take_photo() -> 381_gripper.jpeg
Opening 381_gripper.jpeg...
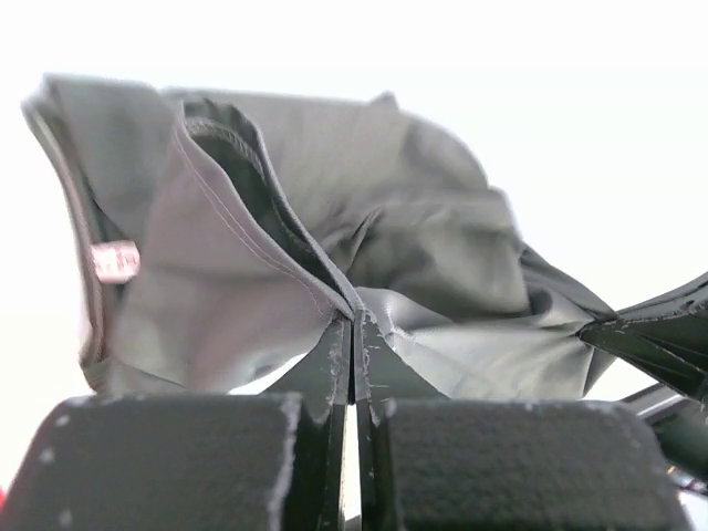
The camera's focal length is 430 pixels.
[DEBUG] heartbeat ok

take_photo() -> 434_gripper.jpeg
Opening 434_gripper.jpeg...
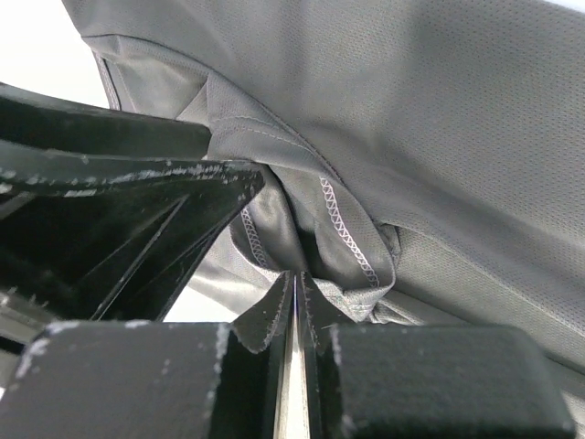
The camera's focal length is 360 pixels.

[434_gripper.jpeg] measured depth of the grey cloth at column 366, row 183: 153 millimetres
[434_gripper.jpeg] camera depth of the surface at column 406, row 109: 134 millimetres
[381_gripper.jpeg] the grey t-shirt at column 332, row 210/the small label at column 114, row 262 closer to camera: The small label
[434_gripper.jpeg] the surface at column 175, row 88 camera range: 194 millimetres
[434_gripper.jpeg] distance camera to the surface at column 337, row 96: 146 millimetres
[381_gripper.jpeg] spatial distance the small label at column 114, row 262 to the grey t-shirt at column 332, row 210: 163 millimetres
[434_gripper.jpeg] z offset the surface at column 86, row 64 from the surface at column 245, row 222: 46 millimetres
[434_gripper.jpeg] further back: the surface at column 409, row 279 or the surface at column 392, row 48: The surface at column 409, row 279
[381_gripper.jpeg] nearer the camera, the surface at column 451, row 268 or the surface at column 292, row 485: The surface at column 292, row 485
